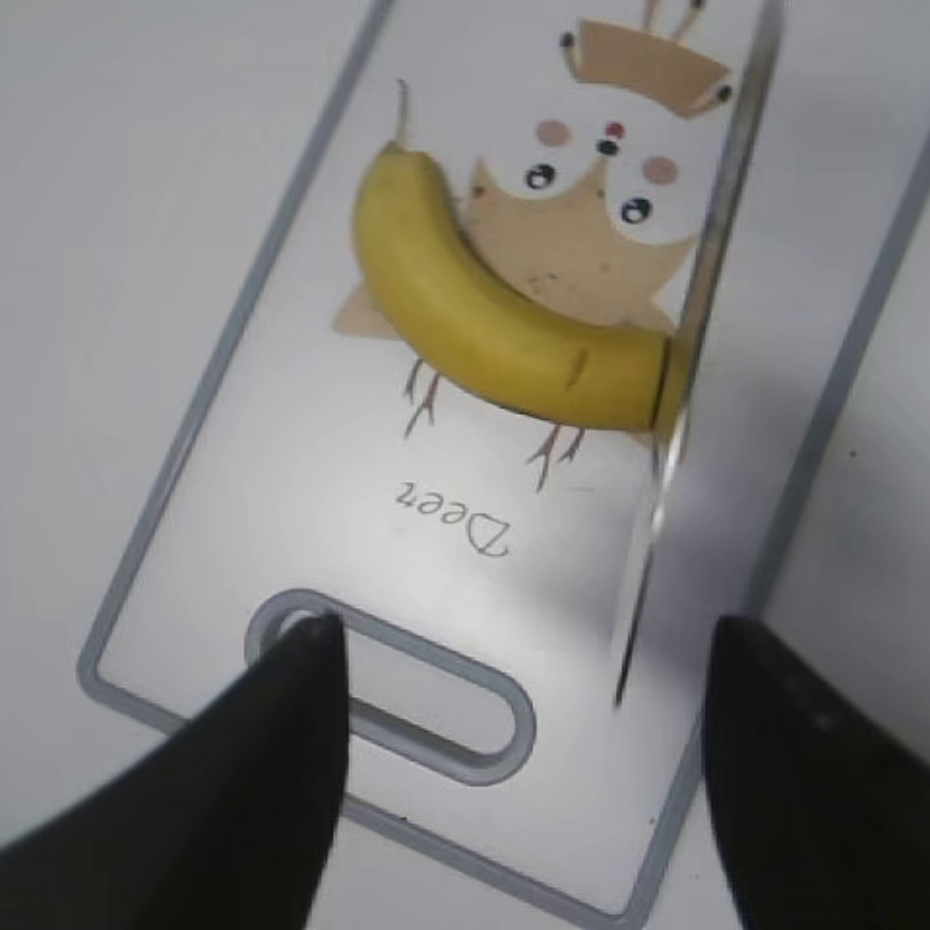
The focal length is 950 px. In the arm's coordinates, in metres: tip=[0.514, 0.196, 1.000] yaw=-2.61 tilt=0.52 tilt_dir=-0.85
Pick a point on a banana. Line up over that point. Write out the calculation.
Banana: pixel (537, 363)
Spot straight below the gripper: (578, 621)
Gap right in the image ~ -0.012 m
Gap up in the image ~ 0.086 m
Image right, in the arm's axes = (cos(yaw), sin(yaw)) = (cos(-2.61), sin(-2.61)) = (-0.862, -0.507)
Image up, in the arm's axes = (-sin(yaw), cos(yaw)) = (0.507, -0.862)
Move = gap right * image right + gap up * image up = -0.012 * (-0.862, -0.507) + 0.086 * (0.507, -0.862) = (0.054, -0.068) m
Target = tip + move = (0.514, 0.196) + (0.054, -0.068) = (0.568, 0.128) m
Distance to move = sqrt(0.054**2 + (-0.068)**2) = 0.087 m
Lined up before the move (within 0.02 m)? 0.087 >= 0.02, so no
